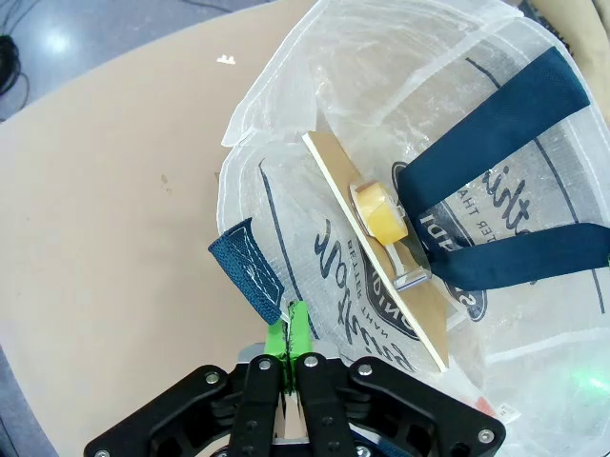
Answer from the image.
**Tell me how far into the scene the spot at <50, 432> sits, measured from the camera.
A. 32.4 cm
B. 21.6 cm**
A.

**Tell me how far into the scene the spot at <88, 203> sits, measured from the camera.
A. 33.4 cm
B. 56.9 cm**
A.

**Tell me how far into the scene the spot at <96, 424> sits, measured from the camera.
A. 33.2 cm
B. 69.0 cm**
A.

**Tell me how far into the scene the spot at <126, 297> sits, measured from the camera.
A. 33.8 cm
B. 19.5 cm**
A.

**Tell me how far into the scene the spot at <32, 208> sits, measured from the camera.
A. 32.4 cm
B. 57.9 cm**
A.

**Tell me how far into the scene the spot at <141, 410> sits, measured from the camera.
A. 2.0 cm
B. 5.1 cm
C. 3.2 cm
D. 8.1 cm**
D.

